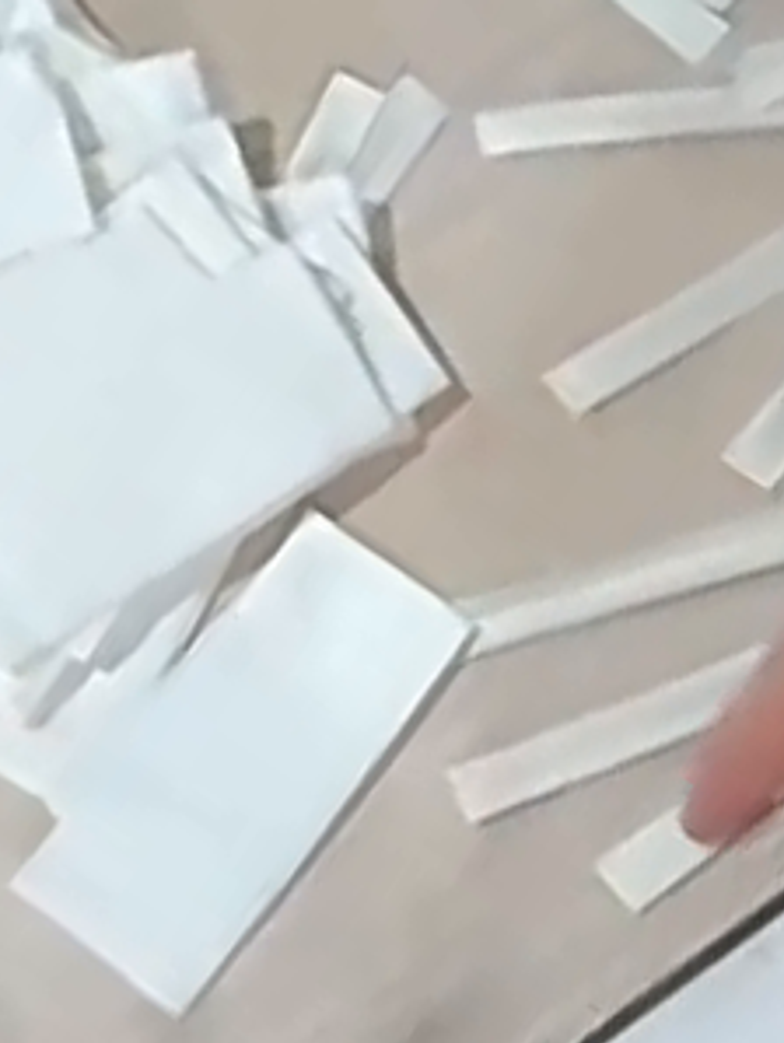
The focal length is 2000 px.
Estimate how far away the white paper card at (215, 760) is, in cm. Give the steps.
Opposite edges: (386, 558), (87, 947)
Actual span ~ 10.2 cm
Span in the image = sqrt((386 - 87)**2 + (947 - 558)**2) = 491 px
Depth = focal length * actual span / span in the image = 2000 * 10.2 / 491 = 41.5 cm
